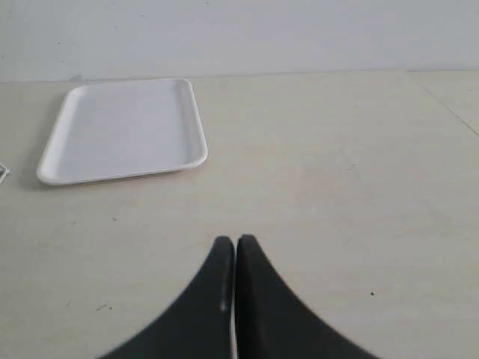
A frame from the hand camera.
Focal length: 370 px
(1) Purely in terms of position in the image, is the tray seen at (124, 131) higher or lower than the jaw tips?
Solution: In the image, the tray seen at (124, 131) appears higher than the jaw tips.
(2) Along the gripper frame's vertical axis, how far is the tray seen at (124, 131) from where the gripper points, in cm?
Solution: The gripper should go 6.3 cm down.
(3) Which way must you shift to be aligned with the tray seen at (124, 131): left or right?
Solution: That's left.
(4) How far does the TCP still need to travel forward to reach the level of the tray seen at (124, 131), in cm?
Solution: 39.7 cm in the pointing direction.
